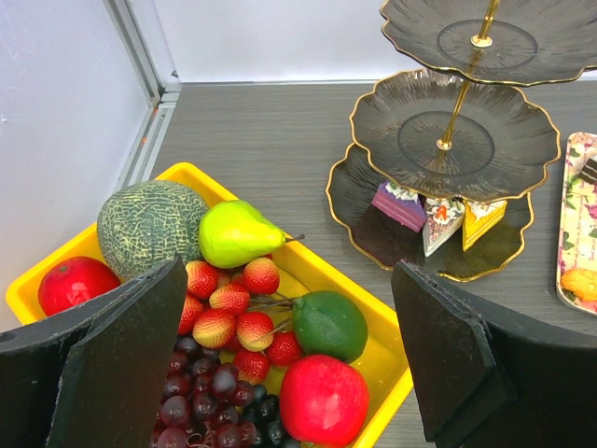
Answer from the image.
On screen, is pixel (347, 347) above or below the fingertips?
In the shot, pixel (347, 347) is below the fingertips.

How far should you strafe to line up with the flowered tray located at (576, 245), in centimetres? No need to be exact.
Probably 34 cm to the right.

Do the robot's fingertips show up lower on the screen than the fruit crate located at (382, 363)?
No.

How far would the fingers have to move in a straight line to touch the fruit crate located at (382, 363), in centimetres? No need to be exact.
27 cm from the fingertips.

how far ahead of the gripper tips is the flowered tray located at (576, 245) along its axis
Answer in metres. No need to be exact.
0.18 m in the pointing direction.

